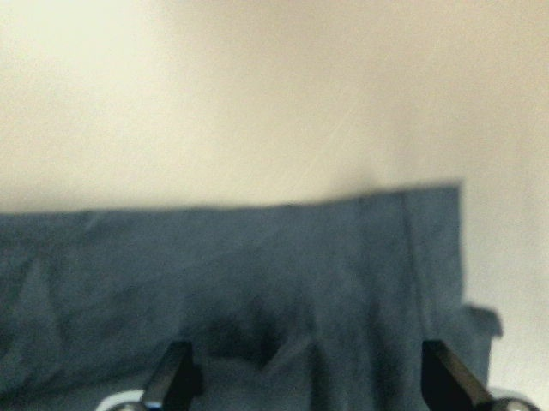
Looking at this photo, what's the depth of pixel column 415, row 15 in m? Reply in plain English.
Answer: Maybe 0.237 metres.
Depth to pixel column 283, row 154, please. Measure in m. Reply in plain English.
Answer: Depth: 0.202 metres.
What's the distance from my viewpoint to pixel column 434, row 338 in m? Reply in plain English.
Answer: 0.190 metres.
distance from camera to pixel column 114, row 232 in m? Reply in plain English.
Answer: It's roughly 0.182 metres from the lens.
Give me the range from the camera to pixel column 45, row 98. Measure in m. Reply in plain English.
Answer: Looks like 0.189 metres.
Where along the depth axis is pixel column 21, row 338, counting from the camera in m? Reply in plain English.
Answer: Close to 0.169 metres.
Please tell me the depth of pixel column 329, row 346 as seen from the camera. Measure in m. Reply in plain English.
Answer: Roughly 0.183 metres from the viewpoint.
